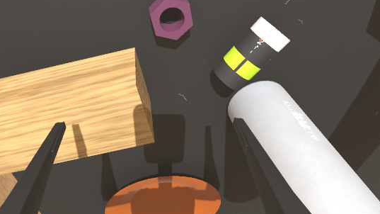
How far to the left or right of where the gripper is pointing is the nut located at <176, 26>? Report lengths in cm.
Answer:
2 centimetres to the right
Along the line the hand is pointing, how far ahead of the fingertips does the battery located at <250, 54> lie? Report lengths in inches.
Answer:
2 inches
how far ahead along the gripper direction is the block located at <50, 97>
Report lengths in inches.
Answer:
1 inch
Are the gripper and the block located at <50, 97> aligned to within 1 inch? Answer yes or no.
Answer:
no
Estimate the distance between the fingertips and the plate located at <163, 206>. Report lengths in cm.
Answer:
22 centimetres
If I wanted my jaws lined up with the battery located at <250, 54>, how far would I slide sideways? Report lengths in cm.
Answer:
7 centimetres to the right
